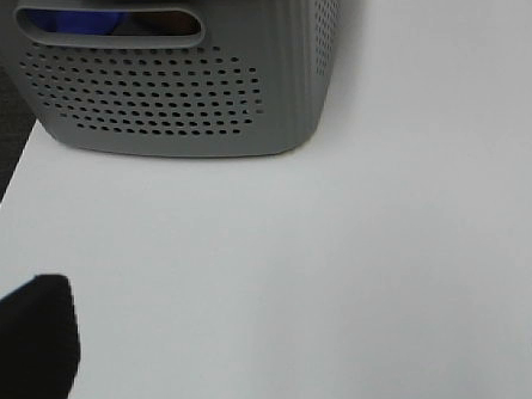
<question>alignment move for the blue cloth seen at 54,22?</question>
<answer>7.7 inches to the left / 0.1 inches up</answer>
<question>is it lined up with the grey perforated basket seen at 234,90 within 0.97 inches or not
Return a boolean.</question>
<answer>False</answer>
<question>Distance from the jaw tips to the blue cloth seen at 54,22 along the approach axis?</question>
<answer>15.3 inches</answer>
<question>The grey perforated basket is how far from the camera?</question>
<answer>16.3 inches</answer>
